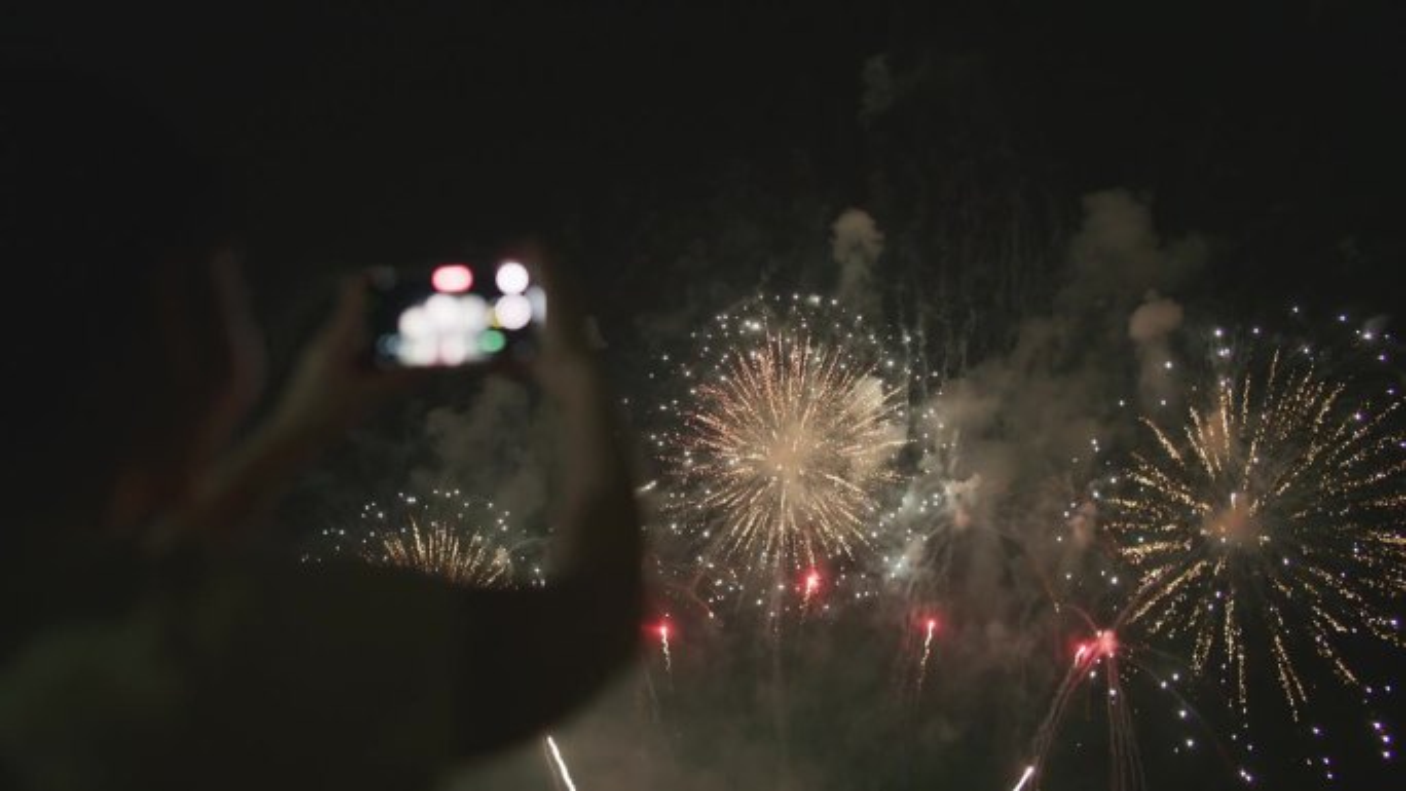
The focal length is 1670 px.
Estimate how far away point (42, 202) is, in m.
1.12
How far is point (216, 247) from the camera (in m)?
1.17
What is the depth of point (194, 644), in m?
1.09
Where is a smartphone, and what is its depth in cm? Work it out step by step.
Position in the image: (455, 315)
Edges: (371, 319), (545, 309)
Apparent span = sqrt((545 - 371)^2 + (319 - 309)^2) = 174 px
Physical span: about 14.0 cm
Depth = focal length * physical span / apparent span = 1670 * 14.0 / 174 = 134.4 cm
